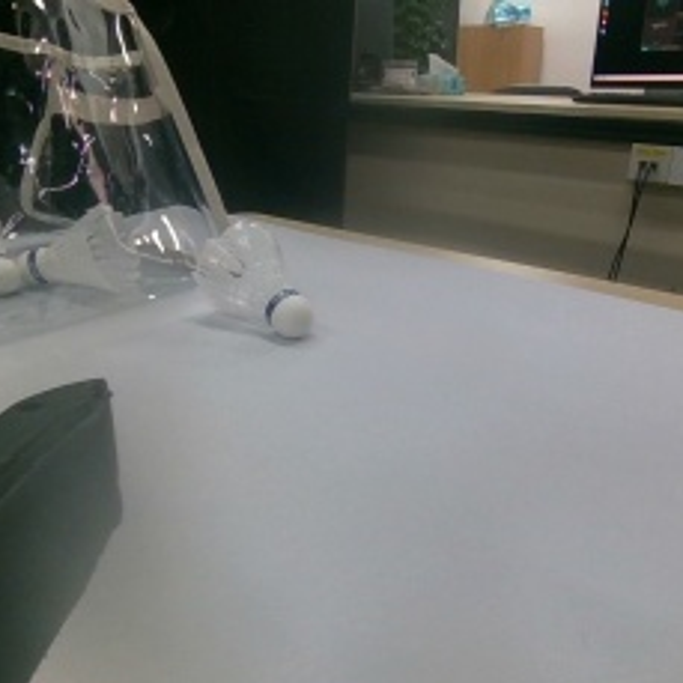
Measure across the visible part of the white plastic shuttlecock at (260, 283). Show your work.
True size ≈ 4.6 cm
Endpoints: (219, 307), (284, 271)
Size in pixels = √((284 - 219)² + (307 - 271)²) = 74 px
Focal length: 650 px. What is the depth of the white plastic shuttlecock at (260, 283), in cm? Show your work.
Depth = focal length × true size / size in pixels = 650 × 4.6 / 74 = 40.4 cm
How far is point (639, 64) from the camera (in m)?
1.304
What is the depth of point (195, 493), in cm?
24.9
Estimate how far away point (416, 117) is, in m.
1.408
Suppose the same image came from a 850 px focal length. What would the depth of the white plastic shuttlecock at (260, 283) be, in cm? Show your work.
Depth = focal length × true size / size in pixels = 850 × 4.6 / 74 = 52.8 cm
